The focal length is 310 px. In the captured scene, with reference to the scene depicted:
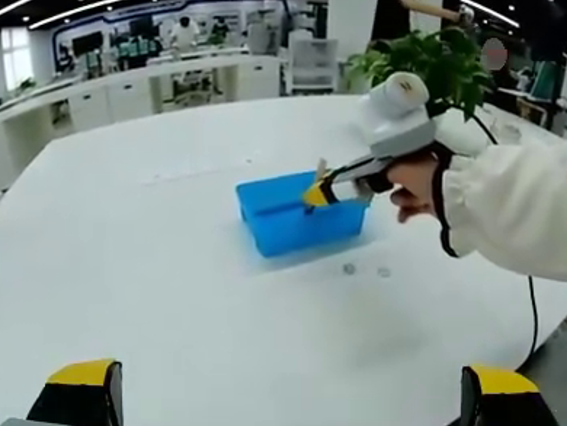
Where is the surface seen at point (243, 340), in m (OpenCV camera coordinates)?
(-0.042, 0.130, 0.293)

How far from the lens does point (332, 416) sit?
223 millimetres

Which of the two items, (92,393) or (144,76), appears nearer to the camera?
(92,393)

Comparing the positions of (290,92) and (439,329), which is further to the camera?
(290,92)

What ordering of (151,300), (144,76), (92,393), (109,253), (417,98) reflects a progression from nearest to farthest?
(92,393)
(417,98)
(151,300)
(109,253)
(144,76)

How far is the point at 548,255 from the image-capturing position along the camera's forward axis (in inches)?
6.85

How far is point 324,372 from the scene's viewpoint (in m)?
0.261

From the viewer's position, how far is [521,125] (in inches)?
44.11

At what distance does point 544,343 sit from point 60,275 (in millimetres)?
660

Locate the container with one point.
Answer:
[300, 215]

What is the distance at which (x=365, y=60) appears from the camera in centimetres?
70.9

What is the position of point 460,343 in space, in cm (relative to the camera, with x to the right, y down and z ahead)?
(19.1, 14.3, 27.3)

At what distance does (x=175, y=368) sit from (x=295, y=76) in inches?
111.52

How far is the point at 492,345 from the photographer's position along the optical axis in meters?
0.263

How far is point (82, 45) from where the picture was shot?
3847mm

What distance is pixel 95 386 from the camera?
0.248ft

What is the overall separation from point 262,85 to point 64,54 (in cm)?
466.4

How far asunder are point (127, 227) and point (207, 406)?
0.327 m
